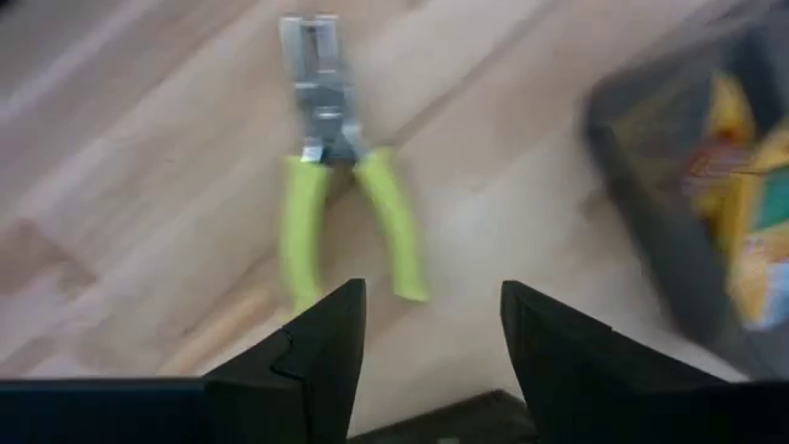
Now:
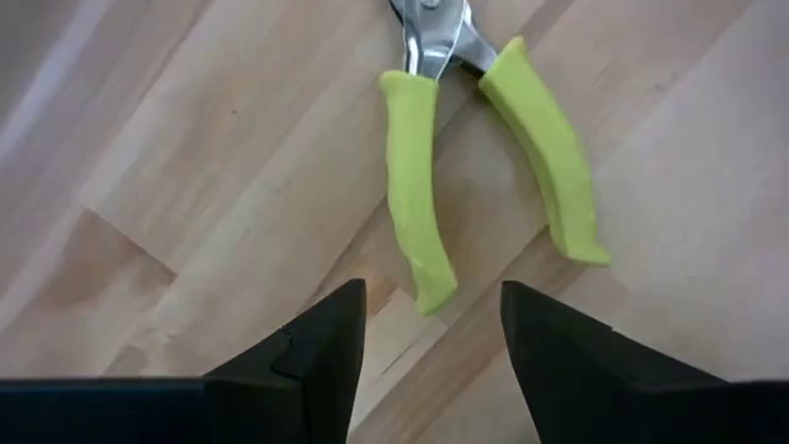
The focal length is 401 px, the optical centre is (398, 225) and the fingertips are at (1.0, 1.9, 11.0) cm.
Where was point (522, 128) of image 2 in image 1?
[379, 206]
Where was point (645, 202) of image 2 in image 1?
[457, 263]
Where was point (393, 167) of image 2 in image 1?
[285, 219]
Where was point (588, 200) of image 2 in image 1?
[417, 259]
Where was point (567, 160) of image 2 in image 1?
[407, 231]
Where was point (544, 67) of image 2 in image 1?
[399, 167]
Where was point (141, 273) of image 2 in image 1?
[62, 275]
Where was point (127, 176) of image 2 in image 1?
[68, 196]
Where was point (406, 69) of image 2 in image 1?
[302, 157]
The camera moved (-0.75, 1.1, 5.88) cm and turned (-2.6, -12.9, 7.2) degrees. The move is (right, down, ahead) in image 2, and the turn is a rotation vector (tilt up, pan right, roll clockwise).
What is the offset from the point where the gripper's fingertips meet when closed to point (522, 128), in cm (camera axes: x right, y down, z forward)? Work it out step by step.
In image 1: (379, 206)
Lens distortion: small
Without the rotation = (379, 206) rotated by (2.6, 12.9, -7.2) degrees = (466, 184)
Shift in x = 466 - 522 = -56 px
Pixels from centre = 466 - 398 = 68 px
Depth = (focal length · move right - pixels from centre · move ahead) / shift = (401 · (-0.75) - 68 · 5.88) / (-56) = (-300.75 - 399.84) / (-56) = -700.59 / (-56) = 12.5 cm
Right of the camera = (x - centre x) · depth / focal length = (522 - 398) · 12.5 / 401 = 3.9 cm
Down from the camera = (y - centre y) · depth / focal length = (128 - 225) · 12.5 / 401 = -3.0 cm
Offset = (right, down, depth) - fingertips = (3.9, -3.0, 12.5) - (1.0, 1.9, 11.0) = (2.9, -4.9, 1.5) cm
Between the fingers? no
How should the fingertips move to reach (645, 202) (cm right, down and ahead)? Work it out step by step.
In image 1: (457, 263)
Lens distortion: small
Without the rotation = (457, 263) rotated by (2.6, 12.9, -7.2) degrees = (557, 232)
Shift in x = 557 - 645 = -88 px
Pixels from centre = 557 - 398 = 159 px
Depth = (focal length · move right - pixels from centre · move ahead) / shift = (401 · (-0.75) - 159 · 5.88) / (-88) = (-300.75 - 934.92) / (-88) = -1235.67 / (-88) = 14.0 cm
Right of the camera = (x - centre x) · depth / focal length = (645 - 398) · 14.0 / 401 = 8.6 cm
Down from the camera = (y - centre y) · depth / focal length = (202 - 225) · 14.0 / 401 = -0.8 cm
Offset = (right, down, depth) - fingertips = (8.6, -0.8, 14.0) - (1.0, 1.9, 11.0) = (7.6, -2.7, 3.0) cm
Between the fingers? no
